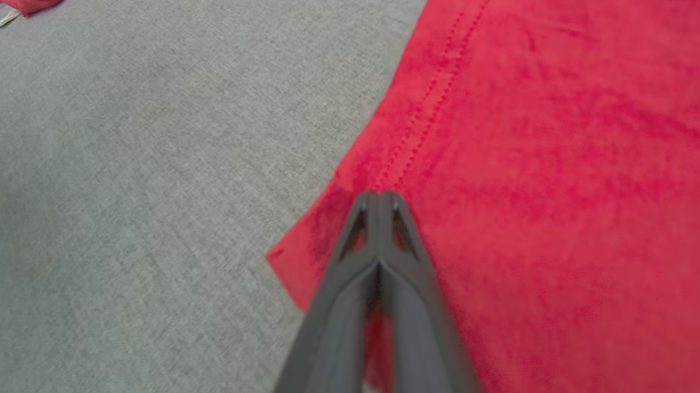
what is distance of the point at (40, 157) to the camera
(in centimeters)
about 19.7 centimeters
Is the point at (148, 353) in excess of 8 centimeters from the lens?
yes
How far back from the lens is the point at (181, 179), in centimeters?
about 15.7 centimeters
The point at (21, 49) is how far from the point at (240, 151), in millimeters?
about 230 millimeters
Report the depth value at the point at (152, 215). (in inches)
about 6.0 inches
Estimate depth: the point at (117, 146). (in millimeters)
about 180 millimeters
